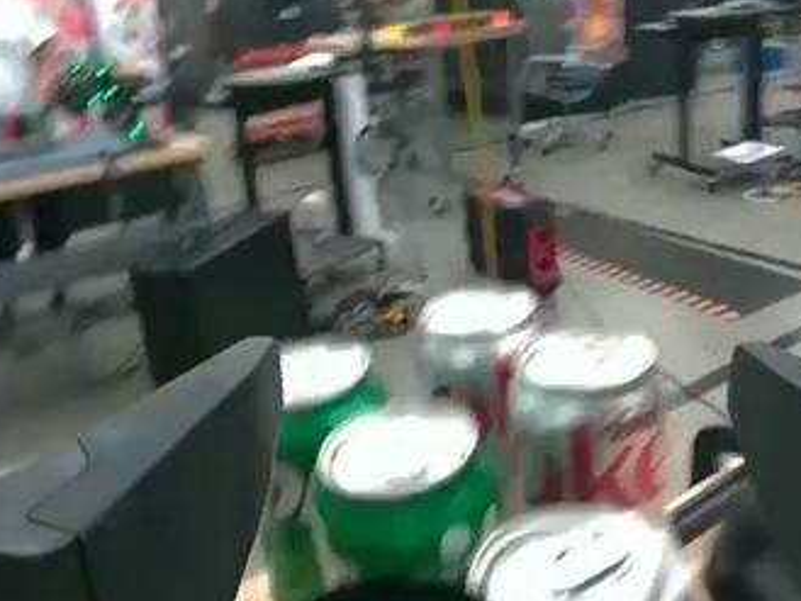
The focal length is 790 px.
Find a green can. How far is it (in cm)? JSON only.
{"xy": [405, 473], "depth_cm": 25.6}
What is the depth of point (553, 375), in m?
0.309
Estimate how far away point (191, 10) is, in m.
3.623
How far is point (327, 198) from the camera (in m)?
3.804
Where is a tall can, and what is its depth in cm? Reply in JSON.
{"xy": [587, 402], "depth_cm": 29.7}
